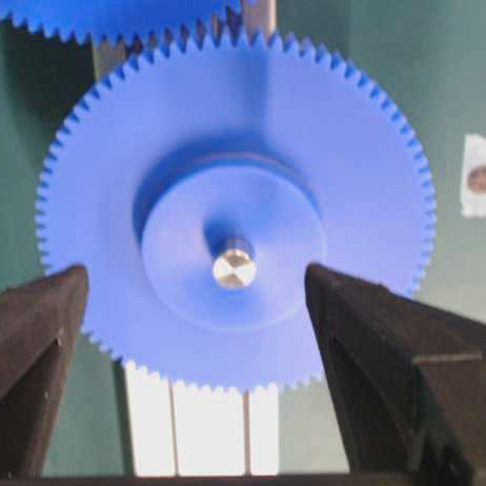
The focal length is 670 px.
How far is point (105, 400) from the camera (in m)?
0.30
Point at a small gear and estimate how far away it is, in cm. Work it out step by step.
Location: (240, 149)
Edges: (88, 333), (375, 84)
Apparent size = sqrt((375 - 88)^2 + (333 - 84)^2) = 380 px
Real size ≈ 12.2 cm
Depth = focal length * real size / apparent size = 670 * 12.2 / 380 = 21.5 cm
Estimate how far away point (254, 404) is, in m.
0.28
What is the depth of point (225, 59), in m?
0.19
